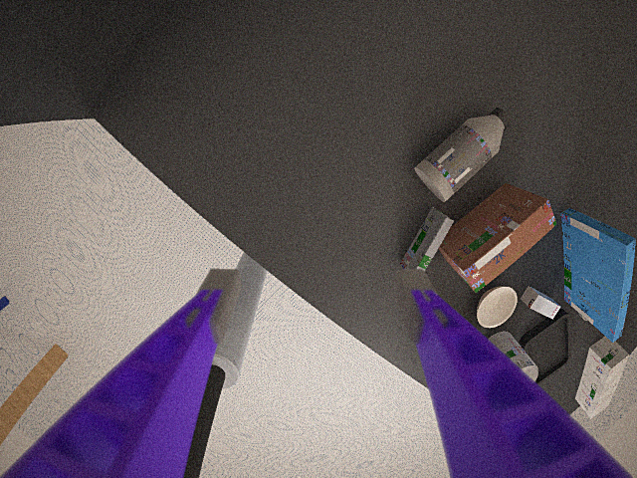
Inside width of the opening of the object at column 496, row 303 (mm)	72 mm
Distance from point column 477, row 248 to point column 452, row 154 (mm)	117 mm
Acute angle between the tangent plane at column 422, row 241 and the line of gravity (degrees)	0 degrees
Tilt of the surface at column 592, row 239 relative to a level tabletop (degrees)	90 degrees
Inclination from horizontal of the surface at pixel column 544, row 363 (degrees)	0 degrees
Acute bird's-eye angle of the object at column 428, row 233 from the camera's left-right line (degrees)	65 degrees
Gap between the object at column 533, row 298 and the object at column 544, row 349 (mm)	30 mm
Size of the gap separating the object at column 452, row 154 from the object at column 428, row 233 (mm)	15 mm
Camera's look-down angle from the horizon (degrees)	70 degrees
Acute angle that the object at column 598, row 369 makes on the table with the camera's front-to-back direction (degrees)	17 degrees
